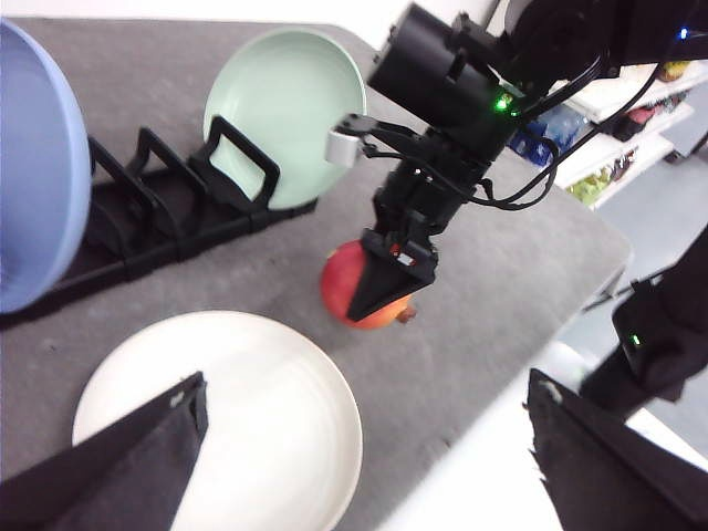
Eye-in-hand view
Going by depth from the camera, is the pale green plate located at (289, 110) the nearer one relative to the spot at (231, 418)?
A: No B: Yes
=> A
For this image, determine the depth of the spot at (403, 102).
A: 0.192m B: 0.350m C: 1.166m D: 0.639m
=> B
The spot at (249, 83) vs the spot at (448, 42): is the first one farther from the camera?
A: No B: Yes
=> B
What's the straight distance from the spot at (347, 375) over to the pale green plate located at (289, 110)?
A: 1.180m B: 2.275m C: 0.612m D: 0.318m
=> D
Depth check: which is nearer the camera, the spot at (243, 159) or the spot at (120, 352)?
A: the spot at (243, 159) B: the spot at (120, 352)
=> B
